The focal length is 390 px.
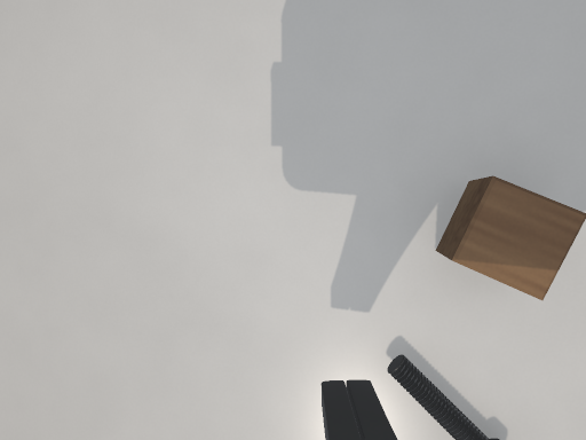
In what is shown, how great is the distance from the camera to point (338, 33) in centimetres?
13.2

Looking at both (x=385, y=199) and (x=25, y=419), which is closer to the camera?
(x=385, y=199)

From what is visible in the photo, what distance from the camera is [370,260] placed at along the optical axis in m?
0.13

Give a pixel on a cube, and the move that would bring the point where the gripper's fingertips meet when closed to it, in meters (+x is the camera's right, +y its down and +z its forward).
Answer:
(511, 234), offset (0.043, -0.043, -0.006)

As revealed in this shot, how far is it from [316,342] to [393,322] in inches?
1.09

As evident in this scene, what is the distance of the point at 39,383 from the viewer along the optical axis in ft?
0.52

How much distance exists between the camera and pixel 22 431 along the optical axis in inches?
6.30

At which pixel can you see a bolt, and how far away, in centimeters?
[434,400], 12.2 centimeters

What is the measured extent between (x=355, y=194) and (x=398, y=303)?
40 millimetres

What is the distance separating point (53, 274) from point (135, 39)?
0.319 ft

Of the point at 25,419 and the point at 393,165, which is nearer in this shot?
the point at 393,165

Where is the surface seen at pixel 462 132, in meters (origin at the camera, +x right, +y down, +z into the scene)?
(0.055, -0.029, 0.126)

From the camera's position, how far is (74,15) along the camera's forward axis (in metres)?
0.15

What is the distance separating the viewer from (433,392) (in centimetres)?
12.3

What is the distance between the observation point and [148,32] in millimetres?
144

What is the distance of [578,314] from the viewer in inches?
4.82

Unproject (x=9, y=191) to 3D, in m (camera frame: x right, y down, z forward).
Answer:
(-0.115, -0.011, 0.157)

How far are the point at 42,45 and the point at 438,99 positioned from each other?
0.15 metres
